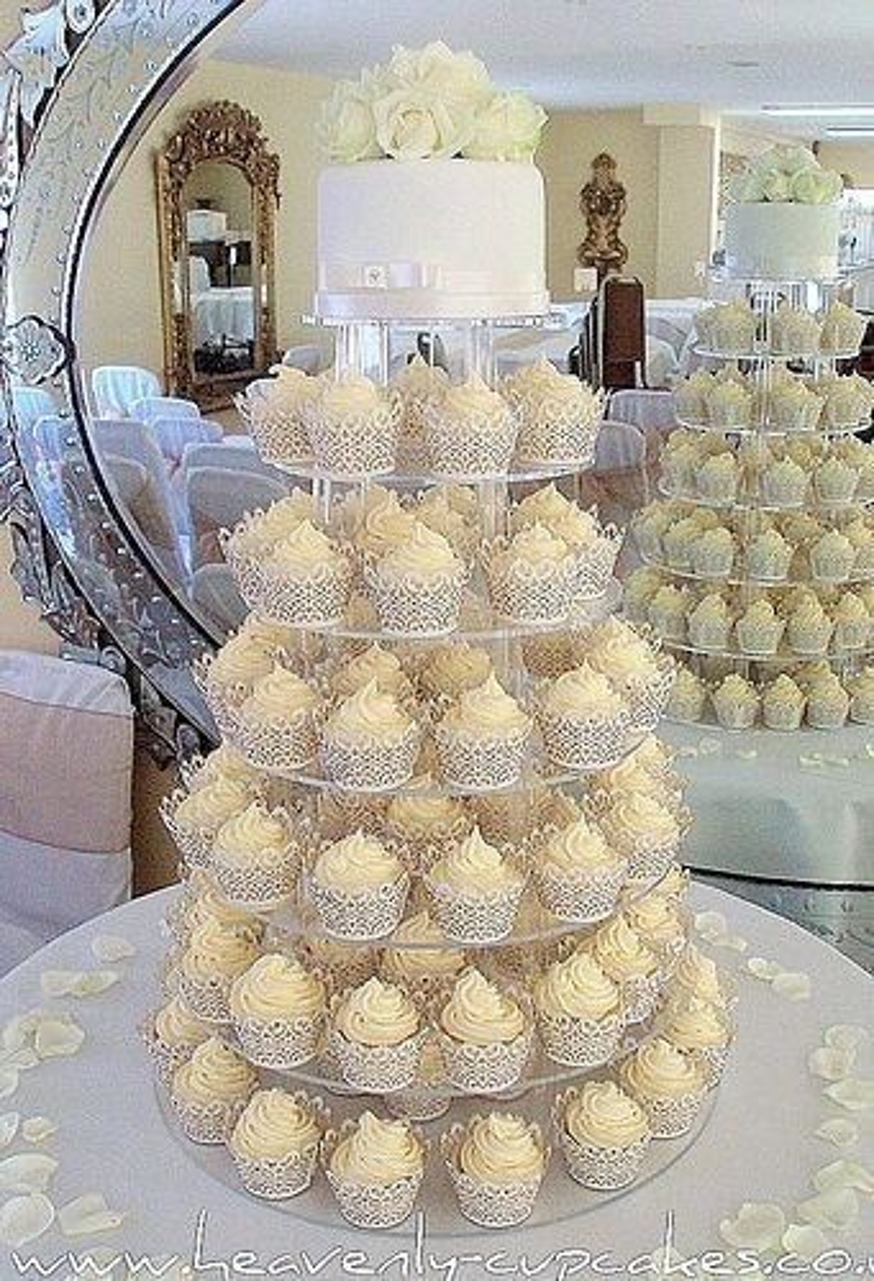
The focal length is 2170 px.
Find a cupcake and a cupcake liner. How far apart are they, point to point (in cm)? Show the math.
Cupcake: pixel (475, 890), depth ≈ 155.0 cm
Cupcake liner: pixel (370, 759), depth ≈ 154.1 cm
Difference in the image plane ≈ 12.0 cm
Depth difference = 155.0 - 154.1 = 0.9 cm
Straight-line distance = √(difference in the image plane² + depth difference²) = √(12.0² + 0.9²) = 12.0 cm
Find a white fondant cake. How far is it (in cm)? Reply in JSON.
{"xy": [431, 239], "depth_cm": 154.2}
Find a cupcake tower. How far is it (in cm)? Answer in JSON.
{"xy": [429, 826], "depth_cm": 160.4}
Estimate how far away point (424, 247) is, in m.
1.543
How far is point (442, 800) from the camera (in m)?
1.609
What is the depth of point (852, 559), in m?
2.274
